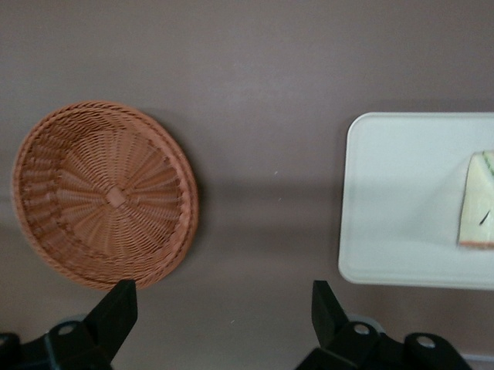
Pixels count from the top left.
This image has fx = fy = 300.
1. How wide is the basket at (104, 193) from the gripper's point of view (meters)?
It's about 0.289 meters across.
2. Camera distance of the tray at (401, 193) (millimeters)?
The depth is 455 millimeters.
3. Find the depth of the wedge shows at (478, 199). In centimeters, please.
That's 42.8 centimeters.
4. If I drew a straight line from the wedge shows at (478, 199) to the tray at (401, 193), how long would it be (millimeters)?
My estimate is 102 millimeters.
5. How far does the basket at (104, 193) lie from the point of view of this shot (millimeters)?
Estimated at 488 millimeters.
